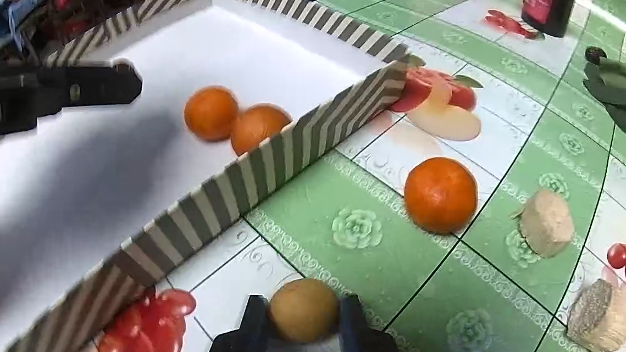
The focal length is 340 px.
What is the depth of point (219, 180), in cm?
12.6
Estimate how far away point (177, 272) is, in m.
0.144
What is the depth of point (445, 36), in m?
0.240
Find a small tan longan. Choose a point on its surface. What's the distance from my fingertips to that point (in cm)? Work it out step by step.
Where the fingertips would meet: pixel (303, 312), depth: about 12.9 cm
Small tan longan: pixel (303, 309), depth: about 11.1 cm
Ahead = object depth - fingertip depth = 11.1 - 12.9 = -1.8 cm
Right of the fingertips: about 0.0 cm
Down from the fingertips: about -0.6 cm
Straight-line distance = sqrt(ahead^2 + right^2 + down^2) = sqrt((-1.8)^2 + 0.0^2 + (-0.6)^2) = 1.9 cm
